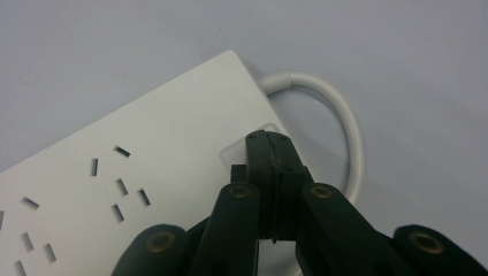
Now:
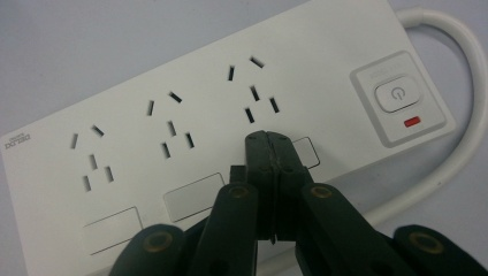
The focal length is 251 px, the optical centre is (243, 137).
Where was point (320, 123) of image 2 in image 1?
[192, 212]
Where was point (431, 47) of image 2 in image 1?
[307, 105]
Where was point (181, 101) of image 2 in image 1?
[34, 208]
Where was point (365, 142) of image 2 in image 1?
hidden
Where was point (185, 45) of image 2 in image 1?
[57, 127]
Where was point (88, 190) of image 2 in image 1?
out of view
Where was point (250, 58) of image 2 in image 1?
[113, 147]
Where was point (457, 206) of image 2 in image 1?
hidden
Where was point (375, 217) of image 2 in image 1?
out of view
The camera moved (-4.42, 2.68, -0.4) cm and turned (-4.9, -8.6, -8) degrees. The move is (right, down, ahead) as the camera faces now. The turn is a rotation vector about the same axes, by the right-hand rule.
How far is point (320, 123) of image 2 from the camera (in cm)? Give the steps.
In image 1: (192, 212)
Lens distortion: small
With the camera's turn undone = (192, 212) rotated by (4.9, 8.6, 8) degrees = (223, 183)
Shift in x = 223 - 320 = -97 px
Pixels from centre = 223 - 243 = -20 px
Depth = (focal length * move right - pixels from centre * move ahead) / shift = (251 * (-4.42) - (-20) * (-0.4)) / (-97) = (-1109.42 - 8) / (-97) = -1117.42 / (-97) = 11.5 cm
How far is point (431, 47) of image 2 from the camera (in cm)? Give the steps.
In image 1: (307, 105)
Lens distortion: small
With the camera's turn undone = (307, 105) rotated by (4.9, 8.6, 8) degrees = (356, 93)
Shift in x = 356 - 431 = -75 px
Pixels from centre = 356 - 243 = 113 px
Depth = (focal length * move right - pixels from centre * move ahead) / shift = (251 * (-4.42) - 113 * (-0.4)) / (-75) = (-1109.42 - (-45.2)) / (-75) = -1064.22 / (-75) = 14.2 cm
